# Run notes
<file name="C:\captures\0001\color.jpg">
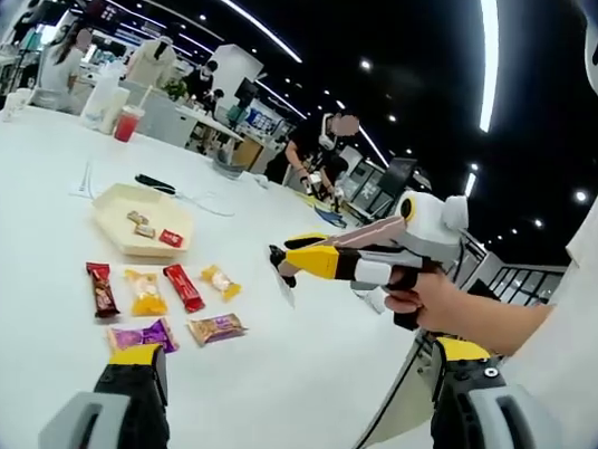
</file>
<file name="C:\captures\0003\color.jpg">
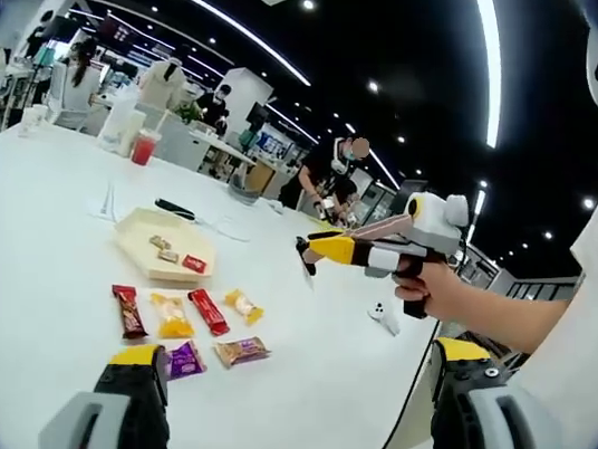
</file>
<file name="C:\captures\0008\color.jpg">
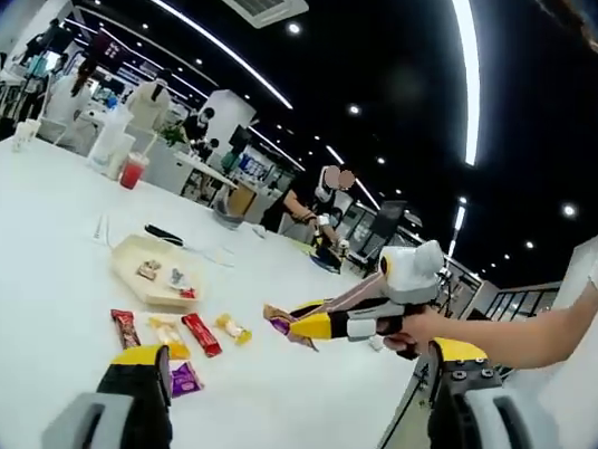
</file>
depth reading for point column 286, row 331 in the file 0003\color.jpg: 41 centimeters
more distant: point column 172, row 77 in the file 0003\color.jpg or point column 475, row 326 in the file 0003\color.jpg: point column 172, row 77 in the file 0003\color.jpg
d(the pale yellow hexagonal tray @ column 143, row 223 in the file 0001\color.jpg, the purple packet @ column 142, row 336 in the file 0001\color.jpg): 25 centimeters
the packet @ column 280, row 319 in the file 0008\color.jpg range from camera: 26 centimeters
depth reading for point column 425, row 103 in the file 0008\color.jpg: 250 centimeters
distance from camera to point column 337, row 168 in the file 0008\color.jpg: 172 centimeters
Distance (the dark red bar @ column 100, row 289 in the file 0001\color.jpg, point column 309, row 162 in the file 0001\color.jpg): 162 centimeters
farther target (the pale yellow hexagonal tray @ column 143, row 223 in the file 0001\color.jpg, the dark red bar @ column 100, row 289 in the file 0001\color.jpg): the pale yellow hexagonal tray
